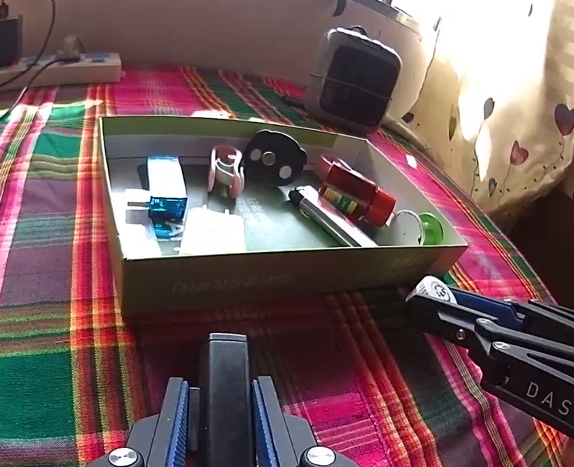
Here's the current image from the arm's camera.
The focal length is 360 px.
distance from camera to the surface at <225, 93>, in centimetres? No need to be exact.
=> The camera is 44 centimetres from the surface at <225, 93>.
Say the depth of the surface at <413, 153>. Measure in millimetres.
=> About 527 millimetres from the camera.
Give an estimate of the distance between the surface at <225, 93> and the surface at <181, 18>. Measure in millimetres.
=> 170 millimetres or so.
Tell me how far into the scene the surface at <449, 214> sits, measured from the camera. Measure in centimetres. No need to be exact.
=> It's 38 centimetres away.
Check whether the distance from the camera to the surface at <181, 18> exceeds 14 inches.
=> Yes
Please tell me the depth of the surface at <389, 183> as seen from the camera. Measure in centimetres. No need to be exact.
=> About 32 centimetres.
